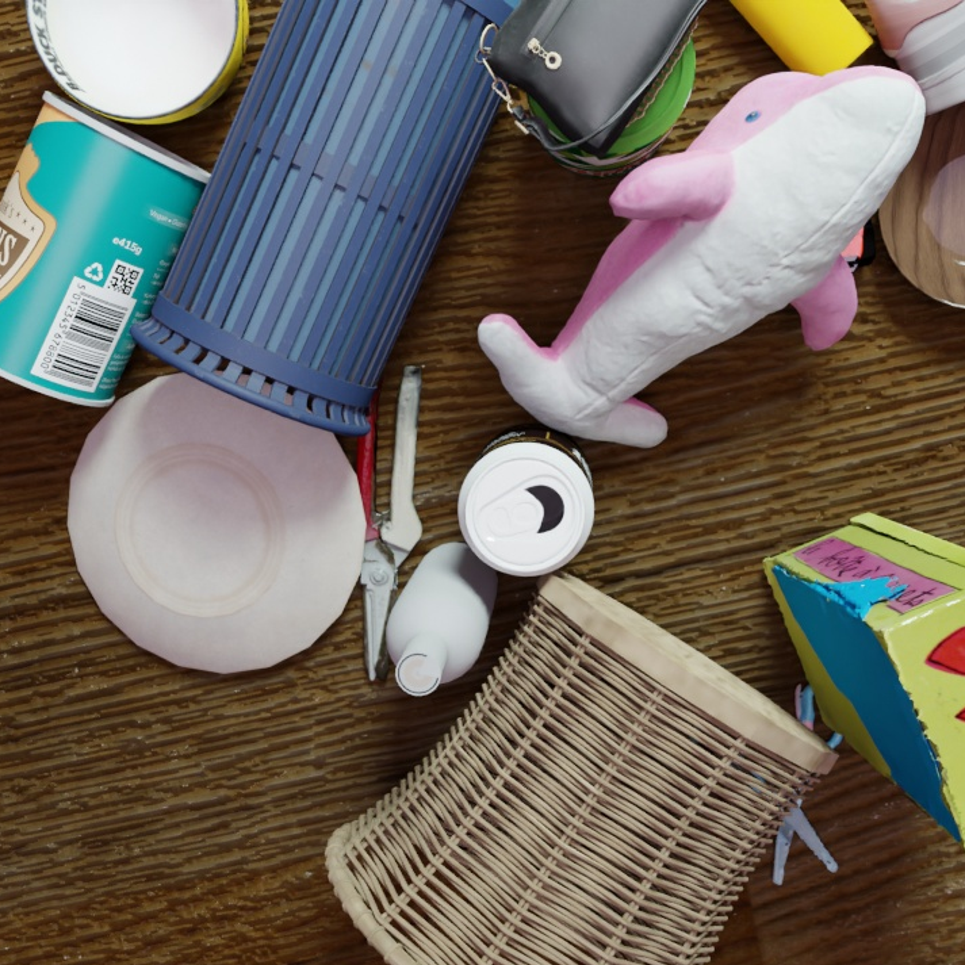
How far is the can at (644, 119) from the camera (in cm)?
65.7
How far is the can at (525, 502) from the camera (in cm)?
69.9
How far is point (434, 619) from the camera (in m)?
0.651
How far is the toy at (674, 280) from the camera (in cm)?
67.5
